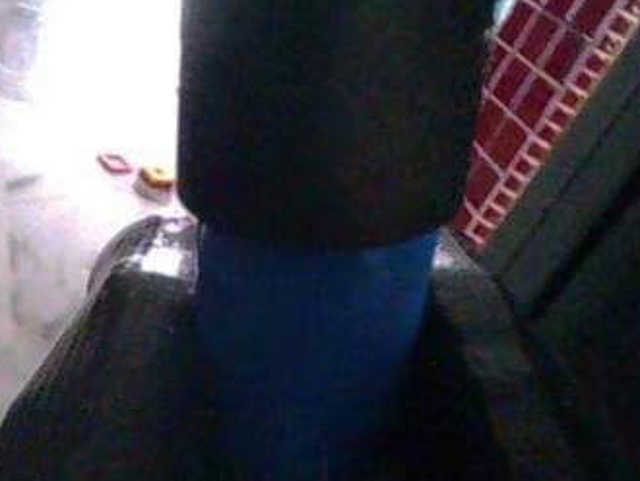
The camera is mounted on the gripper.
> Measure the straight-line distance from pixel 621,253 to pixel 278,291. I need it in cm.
The distance separating pixel 621,253 and pixel 278,291 is roughly 82.0 cm.
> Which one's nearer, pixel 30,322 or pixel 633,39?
When pixel 30,322 and pixel 633,39 are compared by distance to the camera, the closer is pixel 633,39.
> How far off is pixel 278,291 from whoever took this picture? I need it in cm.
Measured from the camera, pixel 278,291 is 6.4 cm away.
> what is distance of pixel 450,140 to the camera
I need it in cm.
Pixel 450,140 lies at roughly 6.3 cm from the camera.
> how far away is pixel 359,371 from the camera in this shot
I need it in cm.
Pixel 359,371 has a depth from the camera of 6.9 cm.
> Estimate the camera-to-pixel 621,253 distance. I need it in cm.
Along the camera's viewing axis, pixel 621,253 is 83.0 cm out.
